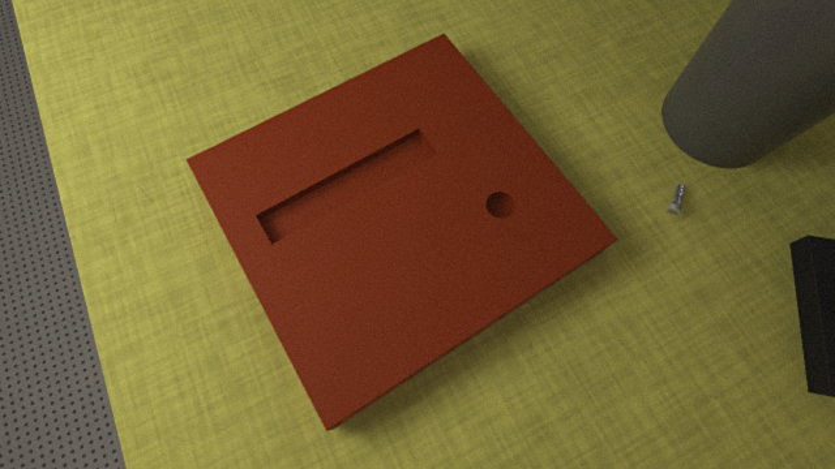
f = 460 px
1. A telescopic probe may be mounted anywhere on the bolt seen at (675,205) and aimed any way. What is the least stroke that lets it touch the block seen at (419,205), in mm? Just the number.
54
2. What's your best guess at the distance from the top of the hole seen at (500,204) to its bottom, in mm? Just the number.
9
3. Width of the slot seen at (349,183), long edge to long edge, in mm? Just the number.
23
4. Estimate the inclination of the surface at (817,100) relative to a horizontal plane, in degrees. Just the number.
87
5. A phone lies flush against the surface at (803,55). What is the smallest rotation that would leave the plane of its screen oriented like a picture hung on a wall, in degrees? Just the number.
2
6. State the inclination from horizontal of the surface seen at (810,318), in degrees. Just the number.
90
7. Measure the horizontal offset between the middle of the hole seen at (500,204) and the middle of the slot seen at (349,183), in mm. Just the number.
97
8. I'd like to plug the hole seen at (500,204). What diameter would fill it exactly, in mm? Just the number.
19
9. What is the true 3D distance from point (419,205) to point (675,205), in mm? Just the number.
172
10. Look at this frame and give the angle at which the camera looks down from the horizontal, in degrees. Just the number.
69
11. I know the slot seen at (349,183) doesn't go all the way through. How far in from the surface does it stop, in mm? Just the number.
7
